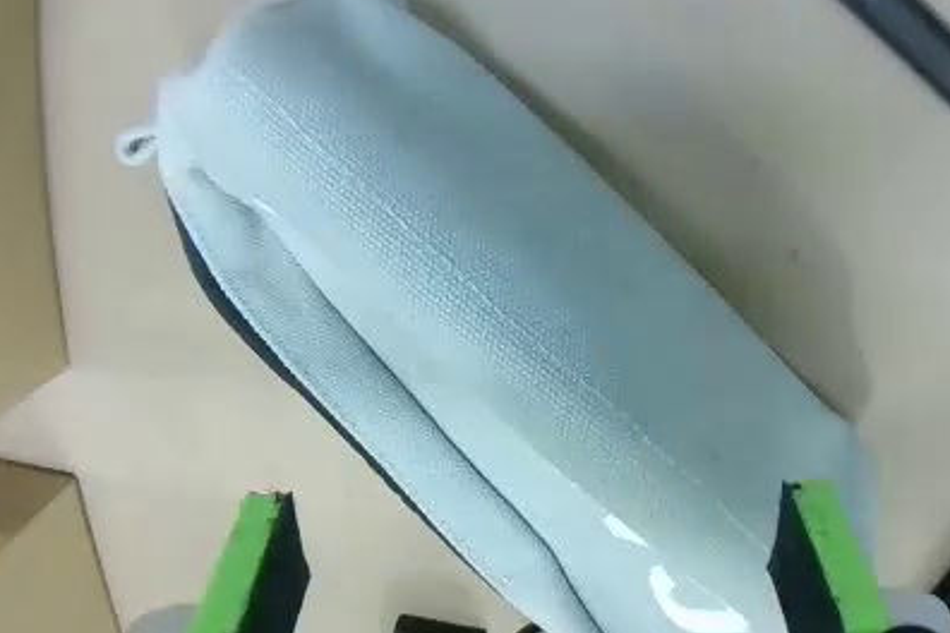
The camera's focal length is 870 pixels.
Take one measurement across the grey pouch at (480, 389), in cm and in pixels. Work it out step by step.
Real span ~ 9.7 cm
Edge pixels: (387, 483), (646, 223)
Apparent span = sqrt((646 - 387)**2 + (483 - 223)**2) = 367 px
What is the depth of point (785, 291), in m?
0.23
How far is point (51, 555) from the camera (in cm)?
28.1
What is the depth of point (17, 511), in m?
0.27
